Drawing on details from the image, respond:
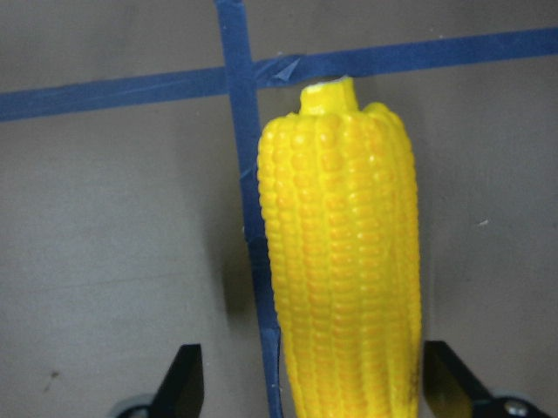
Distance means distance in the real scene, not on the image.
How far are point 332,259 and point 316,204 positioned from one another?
1.7cm

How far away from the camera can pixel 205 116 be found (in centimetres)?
15.1

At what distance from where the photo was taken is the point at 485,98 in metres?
0.155

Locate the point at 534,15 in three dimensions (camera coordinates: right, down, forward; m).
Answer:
(0.095, -0.073, 0.150)

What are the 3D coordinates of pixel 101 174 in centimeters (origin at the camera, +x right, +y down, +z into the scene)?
(-6.8, -1.4, 15.3)

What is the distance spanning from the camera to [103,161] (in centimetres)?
15.2

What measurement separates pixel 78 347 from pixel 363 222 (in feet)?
0.425

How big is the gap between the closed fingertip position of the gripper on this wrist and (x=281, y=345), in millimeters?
15

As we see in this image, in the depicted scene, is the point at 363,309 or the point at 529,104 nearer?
the point at 363,309

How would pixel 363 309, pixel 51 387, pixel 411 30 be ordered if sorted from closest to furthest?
pixel 363 309 → pixel 411 30 → pixel 51 387

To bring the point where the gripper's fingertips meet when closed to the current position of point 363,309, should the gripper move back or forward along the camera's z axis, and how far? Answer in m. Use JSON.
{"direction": "back", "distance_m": 0.038}

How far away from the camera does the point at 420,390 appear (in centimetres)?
15.2

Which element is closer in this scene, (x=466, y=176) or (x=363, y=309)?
(x=363, y=309)

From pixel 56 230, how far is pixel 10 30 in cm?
7.3

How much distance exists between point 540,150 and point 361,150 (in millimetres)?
93

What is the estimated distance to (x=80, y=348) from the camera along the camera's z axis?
0.546ft

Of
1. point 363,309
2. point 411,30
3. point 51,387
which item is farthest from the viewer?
point 51,387

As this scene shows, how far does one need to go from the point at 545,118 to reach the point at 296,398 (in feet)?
0.469

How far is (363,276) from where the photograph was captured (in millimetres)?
120

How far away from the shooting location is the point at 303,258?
12.3 cm

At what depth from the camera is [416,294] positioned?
13.2 centimetres

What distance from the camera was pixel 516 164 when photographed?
0.161 m

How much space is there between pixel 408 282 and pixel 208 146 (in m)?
0.086

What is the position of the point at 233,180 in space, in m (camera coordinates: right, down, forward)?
(-0.018, -0.011, 0.156)

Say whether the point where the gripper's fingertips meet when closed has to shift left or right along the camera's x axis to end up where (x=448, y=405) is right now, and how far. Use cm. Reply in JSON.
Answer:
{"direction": "right", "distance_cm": 3.5}

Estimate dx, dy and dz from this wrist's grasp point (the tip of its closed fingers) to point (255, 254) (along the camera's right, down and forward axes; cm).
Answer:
(-2.2, -4.0, 0.2)
